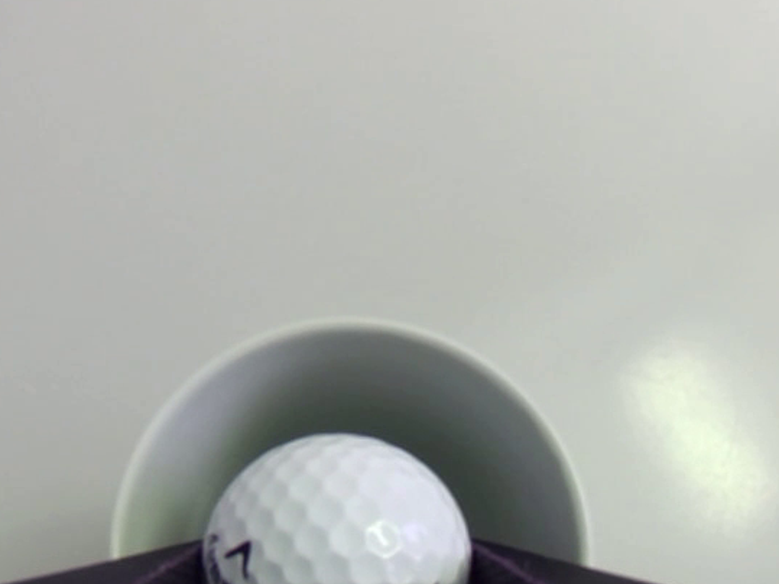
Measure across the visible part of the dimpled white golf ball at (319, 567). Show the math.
True span ≈ 4.9 cm
Edges: (205, 567), (468, 567)
Apparent span = 468 - 205 = 263 px
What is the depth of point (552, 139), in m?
0.259
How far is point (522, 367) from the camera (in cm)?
22.2
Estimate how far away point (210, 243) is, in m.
0.241
